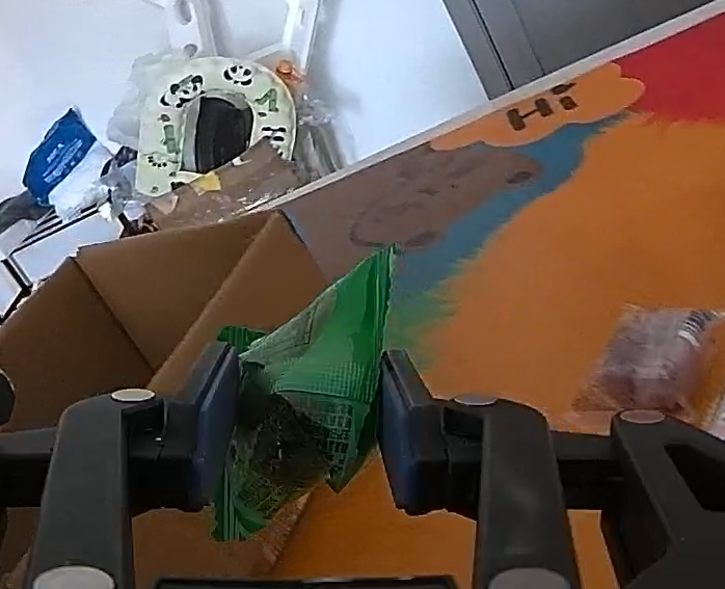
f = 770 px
### Judging from the image, how far is point (345, 362) from point (69, 504)? I need it in cm. A rough figure will do.
I'd say 7cm.

### Which sits in front relative to the camera, point (161, 163) or the green snack bag at (316, 374)?
The nearer one is the green snack bag at (316, 374).

### Could you estimate how far point (543, 155) is from the camera? I need it in cm. A rough figure will do.
48cm from the camera.

### Point (279, 555) is how far from the camera? I need it in cm. A rough figure will do.
The camera is 31cm from point (279, 555).

### whats closer to the camera point (505, 343) or point (144, 339)
Point (505, 343) is closer.

### What's the camera depth reading for point (345, 362)? I need it in cm. A rough figure will do.
The depth is 13cm.

### For this image, determine the depth of point (69, 504). I need it in cm. A rough figure will do.
Looks like 7cm.

### Give an estimate of the distance between point (144, 339) and the green snack bag at (316, 374). I need it in cm. A rough figure will do.
Best guess: 32cm.

